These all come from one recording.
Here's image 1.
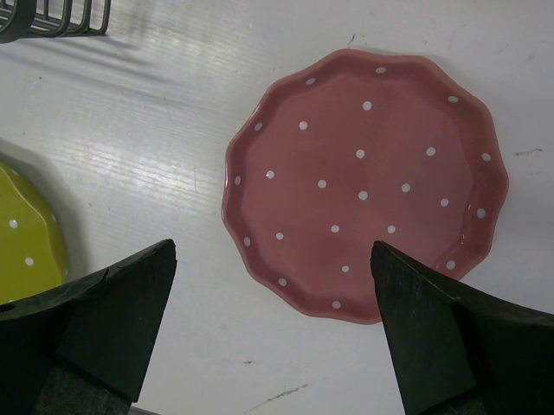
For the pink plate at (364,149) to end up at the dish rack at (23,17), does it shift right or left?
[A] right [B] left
[B] left
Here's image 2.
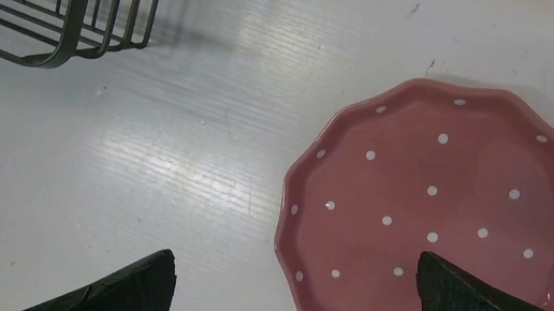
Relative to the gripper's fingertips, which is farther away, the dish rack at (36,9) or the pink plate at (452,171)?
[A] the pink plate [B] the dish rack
[B] the dish rack
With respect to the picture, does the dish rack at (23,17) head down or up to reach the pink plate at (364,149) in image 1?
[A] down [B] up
[A] down
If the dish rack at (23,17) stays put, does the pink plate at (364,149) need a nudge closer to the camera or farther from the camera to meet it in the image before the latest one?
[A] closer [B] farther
[A] closer
